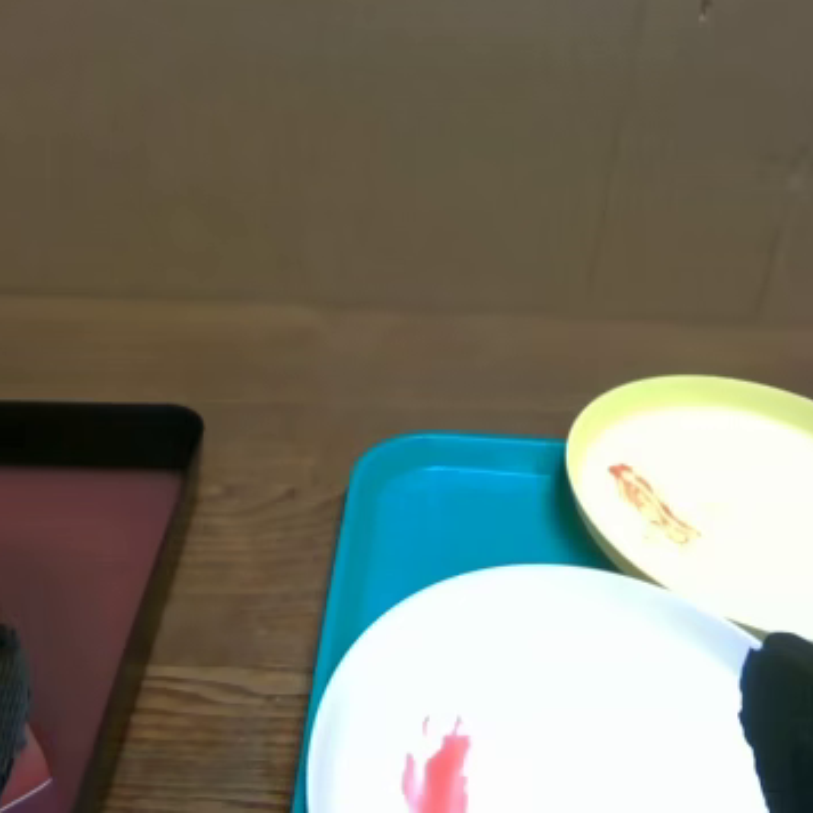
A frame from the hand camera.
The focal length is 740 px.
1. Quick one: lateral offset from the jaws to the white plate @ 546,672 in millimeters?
63 to the right
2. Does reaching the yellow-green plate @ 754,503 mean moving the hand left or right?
right
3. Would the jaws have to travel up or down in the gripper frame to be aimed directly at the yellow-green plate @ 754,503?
down
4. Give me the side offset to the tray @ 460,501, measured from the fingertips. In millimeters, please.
38 to the right
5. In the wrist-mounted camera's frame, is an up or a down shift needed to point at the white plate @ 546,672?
down
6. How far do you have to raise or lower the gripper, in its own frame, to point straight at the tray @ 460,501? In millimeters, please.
147 down
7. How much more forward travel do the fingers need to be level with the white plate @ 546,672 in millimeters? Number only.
144
